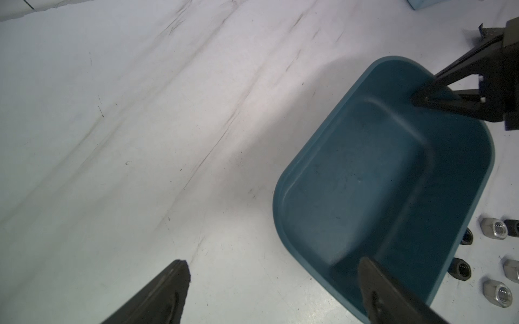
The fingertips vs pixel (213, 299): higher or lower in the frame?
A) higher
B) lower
A
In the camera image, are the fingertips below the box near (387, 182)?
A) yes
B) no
A
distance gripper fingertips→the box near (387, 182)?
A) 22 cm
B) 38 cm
A
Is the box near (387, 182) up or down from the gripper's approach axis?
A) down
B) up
A
